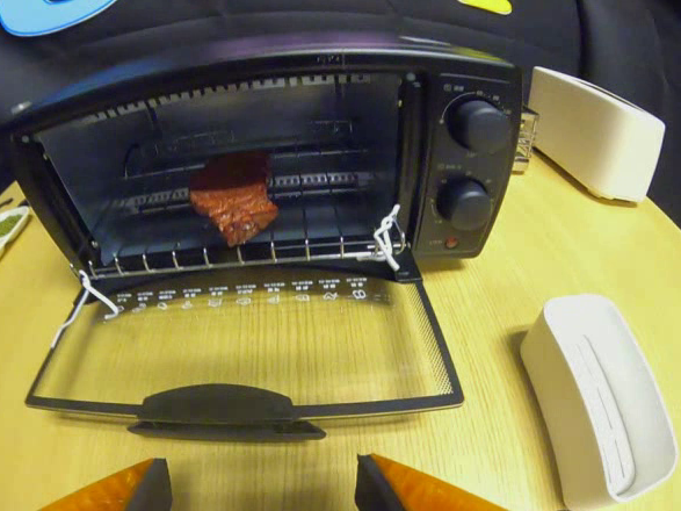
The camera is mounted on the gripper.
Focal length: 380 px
(1) Depth estimate for the surface at 128,351, please.
Solution: Approx. 247 mm.
(2) Estimate how far from the lens the black toaster oven at 314,78 is.
Solution: Approx. 188 mm.
(3) What is the distance between the camera and the surface at 21,430?
Solution: Approx. 180 mm.
